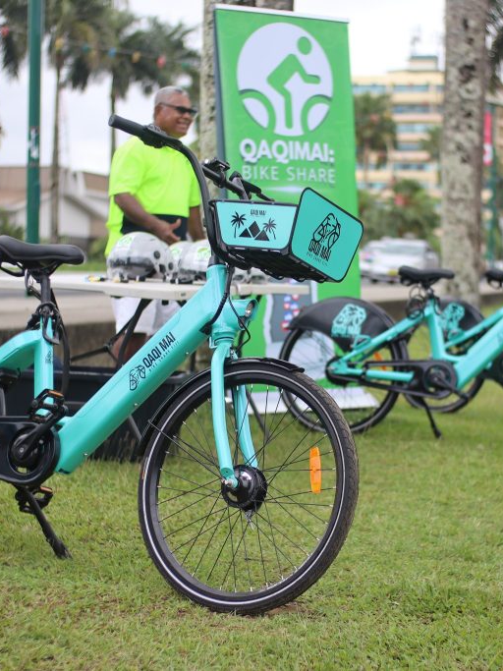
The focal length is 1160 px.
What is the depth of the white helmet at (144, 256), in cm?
572.7
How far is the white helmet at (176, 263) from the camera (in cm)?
575.4
